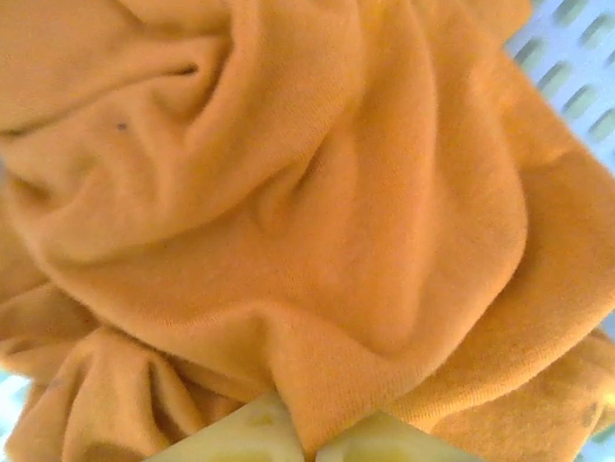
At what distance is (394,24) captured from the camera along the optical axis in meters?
0.112

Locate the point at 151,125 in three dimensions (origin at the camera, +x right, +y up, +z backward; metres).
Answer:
(-0.036, 0.024, -0.105)

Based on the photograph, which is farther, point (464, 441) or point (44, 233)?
point (464, 441)

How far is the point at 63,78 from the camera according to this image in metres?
0.111

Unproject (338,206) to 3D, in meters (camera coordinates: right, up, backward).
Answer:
(0.007, 0.006, -0.109)

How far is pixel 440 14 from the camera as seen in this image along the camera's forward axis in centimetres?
11.8

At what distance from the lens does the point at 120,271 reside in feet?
0.358

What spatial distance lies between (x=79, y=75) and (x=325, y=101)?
0.199ft

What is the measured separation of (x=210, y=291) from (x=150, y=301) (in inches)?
0.56

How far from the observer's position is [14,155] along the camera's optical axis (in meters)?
0.112

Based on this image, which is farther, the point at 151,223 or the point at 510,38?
the point at 510,38

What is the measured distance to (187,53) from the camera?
10.7 cm

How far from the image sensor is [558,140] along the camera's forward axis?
0.396 ft

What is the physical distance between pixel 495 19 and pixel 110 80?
0.101m

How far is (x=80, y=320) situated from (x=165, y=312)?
0.112ft

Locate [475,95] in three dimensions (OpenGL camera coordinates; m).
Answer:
(0.042, 0.034, -0.115)

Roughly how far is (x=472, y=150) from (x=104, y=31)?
0.095m

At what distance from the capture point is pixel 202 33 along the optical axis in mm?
109

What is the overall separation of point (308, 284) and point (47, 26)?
9.1 centimetres

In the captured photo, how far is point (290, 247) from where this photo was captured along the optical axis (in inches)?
4.27

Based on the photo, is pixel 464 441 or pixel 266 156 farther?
pixel 464 441
